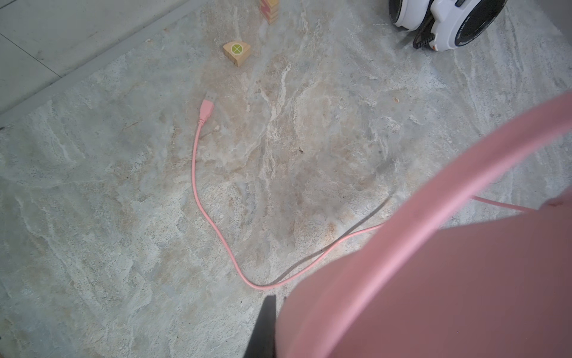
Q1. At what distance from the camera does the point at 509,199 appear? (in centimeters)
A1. About 31.6 cm.

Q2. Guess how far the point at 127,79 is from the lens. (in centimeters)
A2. About 29.6 cm.

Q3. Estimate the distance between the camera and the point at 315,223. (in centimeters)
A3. About 29.1 cm.

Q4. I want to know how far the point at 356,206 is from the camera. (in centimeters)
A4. About 29.7 cm.

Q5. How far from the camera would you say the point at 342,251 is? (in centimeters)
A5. About 28.9 cm.

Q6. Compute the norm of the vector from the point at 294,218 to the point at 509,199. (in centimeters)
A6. About 34.5 cm.

